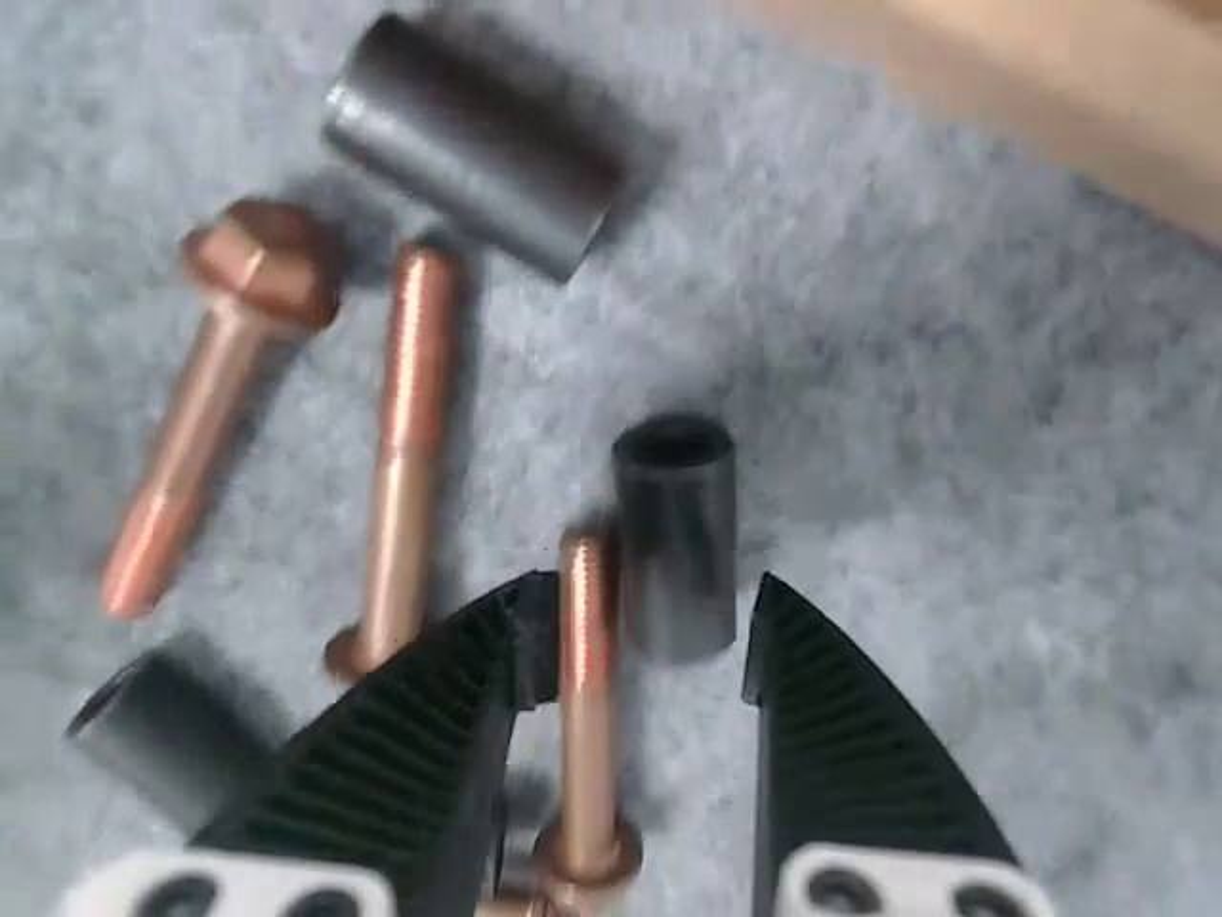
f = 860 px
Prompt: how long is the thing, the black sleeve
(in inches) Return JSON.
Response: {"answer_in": 1.5}

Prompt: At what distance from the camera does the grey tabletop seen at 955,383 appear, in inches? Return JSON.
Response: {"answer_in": 5.2}

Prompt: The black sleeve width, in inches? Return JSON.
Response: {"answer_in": 0.7}

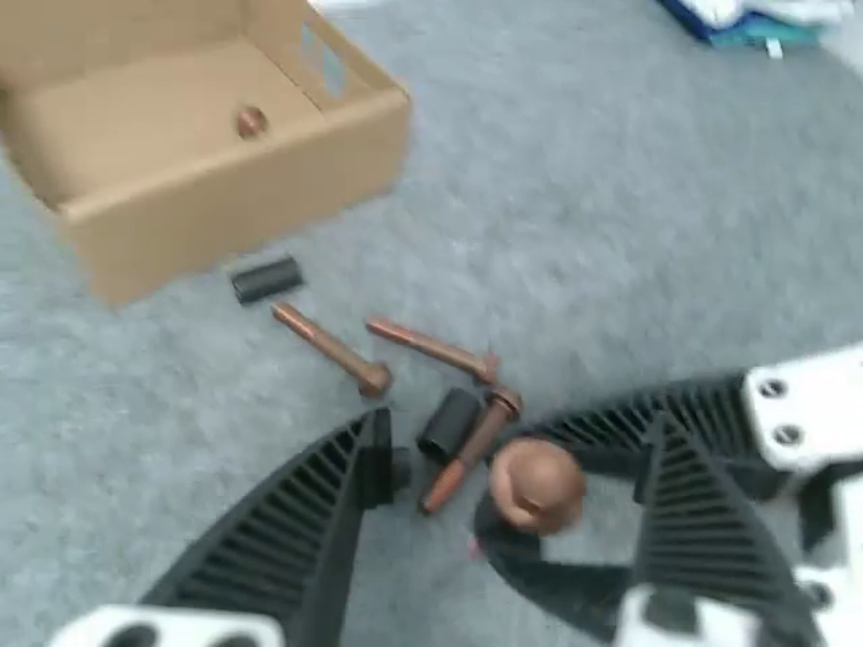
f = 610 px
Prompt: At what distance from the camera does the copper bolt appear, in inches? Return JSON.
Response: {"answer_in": 4.9}

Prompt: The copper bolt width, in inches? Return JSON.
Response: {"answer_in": 0.8}

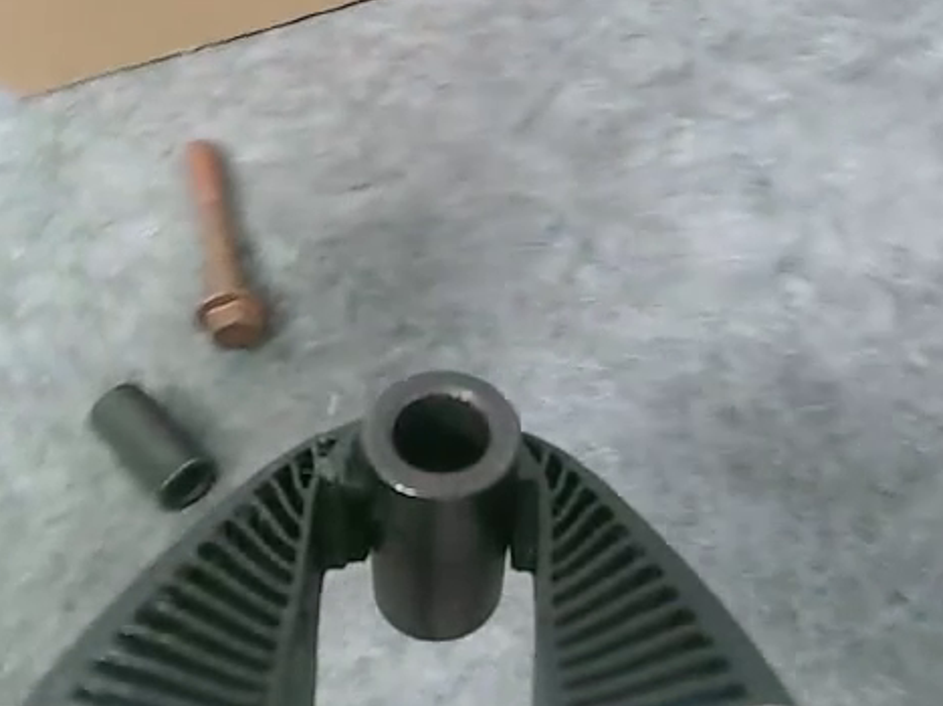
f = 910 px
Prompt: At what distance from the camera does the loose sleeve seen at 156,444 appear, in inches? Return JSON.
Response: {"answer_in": 9.2}

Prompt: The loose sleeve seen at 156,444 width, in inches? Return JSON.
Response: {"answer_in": 0.7}

